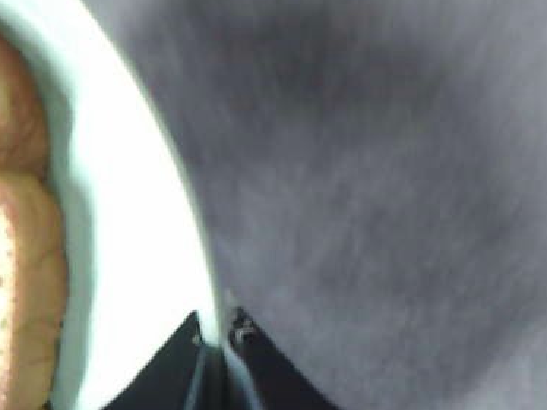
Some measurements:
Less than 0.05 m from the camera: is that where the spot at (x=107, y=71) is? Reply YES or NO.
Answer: NO
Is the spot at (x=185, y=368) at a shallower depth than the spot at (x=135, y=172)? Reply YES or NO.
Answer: YES
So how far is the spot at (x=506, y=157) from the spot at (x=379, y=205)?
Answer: roughly 0.044 m
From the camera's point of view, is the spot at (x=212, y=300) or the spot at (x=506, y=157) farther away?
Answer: the spot at (x=506, y=157)
